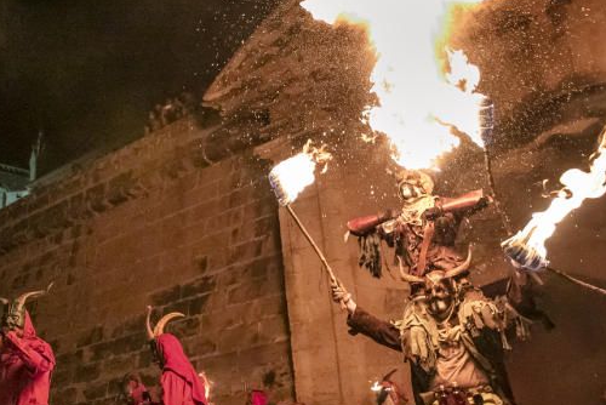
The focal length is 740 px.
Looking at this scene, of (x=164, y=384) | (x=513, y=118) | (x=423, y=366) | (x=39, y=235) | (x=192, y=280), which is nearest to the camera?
(x=423, y=366)

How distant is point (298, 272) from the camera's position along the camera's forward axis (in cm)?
841

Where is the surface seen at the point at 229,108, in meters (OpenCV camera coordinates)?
(-0.98, -1.24, 9.74)

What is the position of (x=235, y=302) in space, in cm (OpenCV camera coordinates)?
(-84, 124, 916)

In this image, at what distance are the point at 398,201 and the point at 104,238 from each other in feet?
17.0

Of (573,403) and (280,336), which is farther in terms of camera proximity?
(573,403)

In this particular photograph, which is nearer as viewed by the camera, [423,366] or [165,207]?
[423,366]

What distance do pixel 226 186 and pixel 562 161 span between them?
13.4 ft

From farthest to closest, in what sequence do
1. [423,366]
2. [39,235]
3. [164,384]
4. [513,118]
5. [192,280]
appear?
[39,235] → [192,280] → [513,118] → [164,384] → [423,366]

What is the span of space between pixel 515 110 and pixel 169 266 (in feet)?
16.5

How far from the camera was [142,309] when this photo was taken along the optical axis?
33.6 feet

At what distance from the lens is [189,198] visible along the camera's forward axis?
34.1 feet

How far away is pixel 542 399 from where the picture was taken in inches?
402

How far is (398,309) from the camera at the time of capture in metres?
7.93

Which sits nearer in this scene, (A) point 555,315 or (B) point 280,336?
(B) point 280,336

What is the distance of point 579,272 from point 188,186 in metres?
5.10

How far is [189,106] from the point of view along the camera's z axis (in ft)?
34.6

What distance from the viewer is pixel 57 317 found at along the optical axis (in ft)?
37.1

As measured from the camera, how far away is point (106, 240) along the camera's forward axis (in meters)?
11.3

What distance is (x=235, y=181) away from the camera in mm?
9878

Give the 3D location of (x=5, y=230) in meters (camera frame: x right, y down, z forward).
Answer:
(-5.46, 0.53, 12.99)

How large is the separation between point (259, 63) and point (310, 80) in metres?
0.76

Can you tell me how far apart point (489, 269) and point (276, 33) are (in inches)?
148
